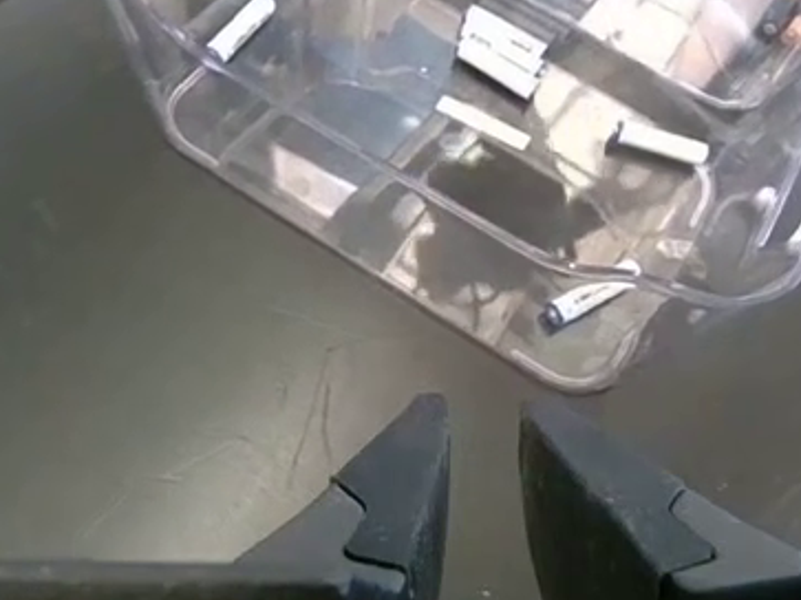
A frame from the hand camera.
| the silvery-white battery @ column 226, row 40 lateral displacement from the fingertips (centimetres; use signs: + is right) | -9.5 |
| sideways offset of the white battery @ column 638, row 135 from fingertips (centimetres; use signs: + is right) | +9.0 |
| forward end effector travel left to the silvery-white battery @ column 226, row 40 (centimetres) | 23.7 |
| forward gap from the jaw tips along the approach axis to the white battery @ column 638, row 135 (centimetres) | 23.6 |
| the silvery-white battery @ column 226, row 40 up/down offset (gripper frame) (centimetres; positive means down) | -6.0 |
